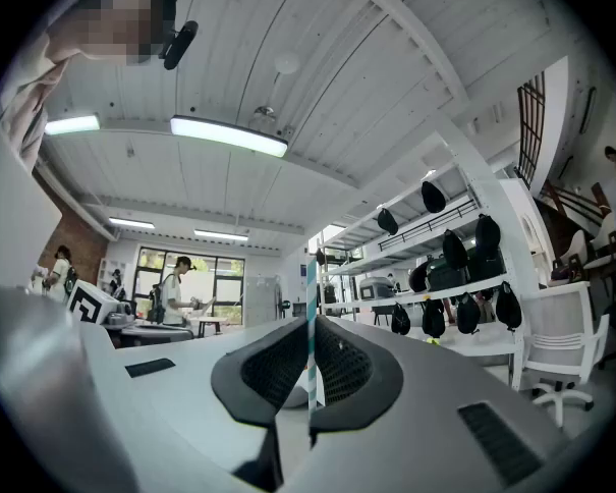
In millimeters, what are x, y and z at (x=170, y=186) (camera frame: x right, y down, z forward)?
(-2428, -1032, 2077)

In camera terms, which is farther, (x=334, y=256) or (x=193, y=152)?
(x=334, y=256)

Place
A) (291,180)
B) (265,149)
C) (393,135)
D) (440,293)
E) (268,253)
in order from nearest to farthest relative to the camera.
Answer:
(440,293) < (265,149) < (393,135) < (291,180) < (268,253)

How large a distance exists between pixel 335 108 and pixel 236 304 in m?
5.145

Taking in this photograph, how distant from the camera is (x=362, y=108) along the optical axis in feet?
4.200

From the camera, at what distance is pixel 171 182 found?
200.3 cm

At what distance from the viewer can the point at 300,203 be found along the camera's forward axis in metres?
2.890

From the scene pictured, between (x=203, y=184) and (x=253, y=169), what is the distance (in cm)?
96.9

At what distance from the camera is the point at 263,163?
1.950 meters

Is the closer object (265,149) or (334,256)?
(265,149)

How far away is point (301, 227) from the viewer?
3.875 m

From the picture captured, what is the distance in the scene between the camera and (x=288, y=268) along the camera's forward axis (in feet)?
17.335

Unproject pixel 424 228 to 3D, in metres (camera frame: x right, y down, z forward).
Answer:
(4.472, -0.664, 5.081)

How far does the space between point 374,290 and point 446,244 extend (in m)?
0.915

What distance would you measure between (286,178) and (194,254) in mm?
4042

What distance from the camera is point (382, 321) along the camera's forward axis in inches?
117.55

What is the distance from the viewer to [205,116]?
1.193m

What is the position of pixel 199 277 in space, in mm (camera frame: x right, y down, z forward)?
(-3323, 966, 4109)

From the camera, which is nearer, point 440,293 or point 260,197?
point 440,293

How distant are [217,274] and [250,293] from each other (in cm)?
127.7

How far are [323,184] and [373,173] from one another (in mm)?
816

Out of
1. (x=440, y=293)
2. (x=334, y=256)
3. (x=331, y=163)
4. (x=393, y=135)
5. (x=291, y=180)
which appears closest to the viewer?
(x=440, y=293)

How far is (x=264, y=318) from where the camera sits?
13.666 feet
